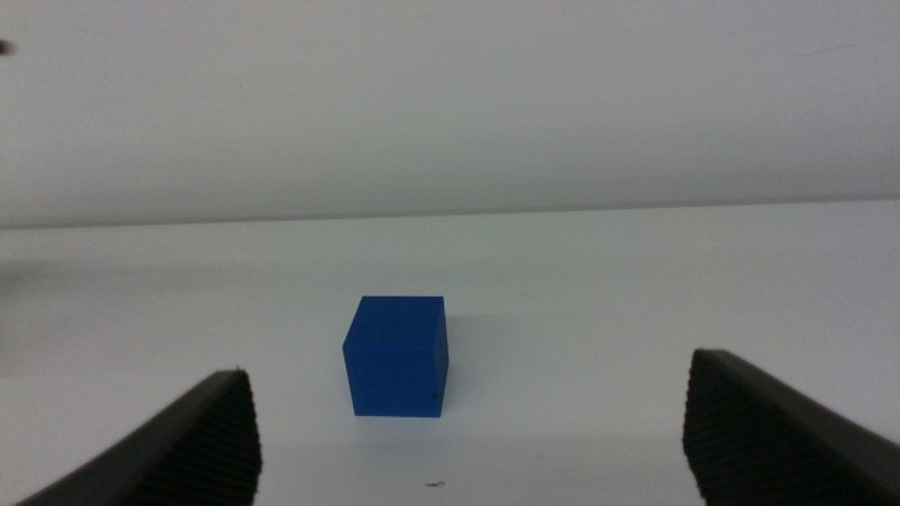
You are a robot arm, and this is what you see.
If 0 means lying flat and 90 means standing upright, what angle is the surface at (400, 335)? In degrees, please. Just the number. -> 3
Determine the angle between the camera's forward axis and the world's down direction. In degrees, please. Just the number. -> 61
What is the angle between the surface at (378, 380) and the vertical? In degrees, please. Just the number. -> 1
